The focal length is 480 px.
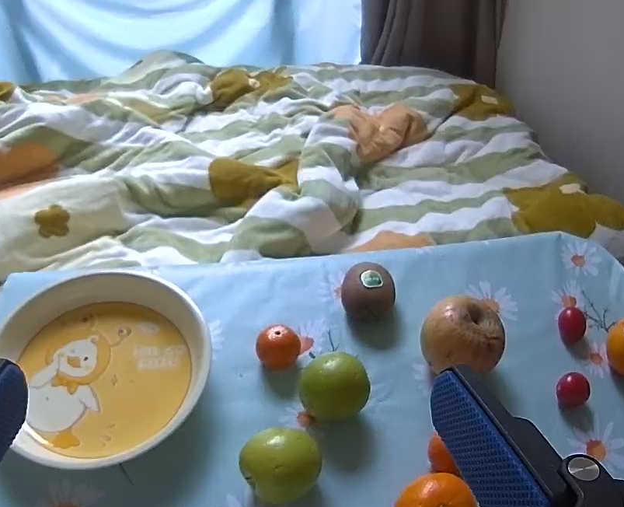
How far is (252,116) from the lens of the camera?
112.4 cm

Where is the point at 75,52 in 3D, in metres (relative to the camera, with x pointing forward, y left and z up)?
(1.392, 0.791, 0.691)

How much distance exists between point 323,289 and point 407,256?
0.104 meters

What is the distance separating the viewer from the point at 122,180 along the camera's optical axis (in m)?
0.832

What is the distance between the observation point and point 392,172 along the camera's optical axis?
978 millimetres

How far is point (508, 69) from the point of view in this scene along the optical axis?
4.455 ft

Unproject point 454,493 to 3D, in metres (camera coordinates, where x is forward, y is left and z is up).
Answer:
(0.274, -0.097, -0.154)

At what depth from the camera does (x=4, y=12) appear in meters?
1.227

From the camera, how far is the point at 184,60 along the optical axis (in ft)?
4.244

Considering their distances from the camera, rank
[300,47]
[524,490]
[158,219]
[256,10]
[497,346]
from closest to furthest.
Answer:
[524,490], [497,346], [158,219], [256,10], [300,47]

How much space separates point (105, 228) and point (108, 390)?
0.499 meters

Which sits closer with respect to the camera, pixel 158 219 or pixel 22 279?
pixel 22 279

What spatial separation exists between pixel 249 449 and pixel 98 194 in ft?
2.145

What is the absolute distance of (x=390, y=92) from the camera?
4.024ft

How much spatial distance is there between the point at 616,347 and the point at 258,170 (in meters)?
0.667

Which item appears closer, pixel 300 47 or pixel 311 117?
pixel 311 117

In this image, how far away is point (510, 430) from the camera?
88 mm

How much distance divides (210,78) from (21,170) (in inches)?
23.52

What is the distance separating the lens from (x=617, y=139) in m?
0.941

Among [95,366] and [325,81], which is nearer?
[95,366]

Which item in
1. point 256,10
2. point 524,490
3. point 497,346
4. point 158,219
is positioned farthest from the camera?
point 256,10

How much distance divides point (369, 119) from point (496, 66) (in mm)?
694

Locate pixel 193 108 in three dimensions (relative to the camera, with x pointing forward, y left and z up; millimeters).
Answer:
(1143, 292, 366)
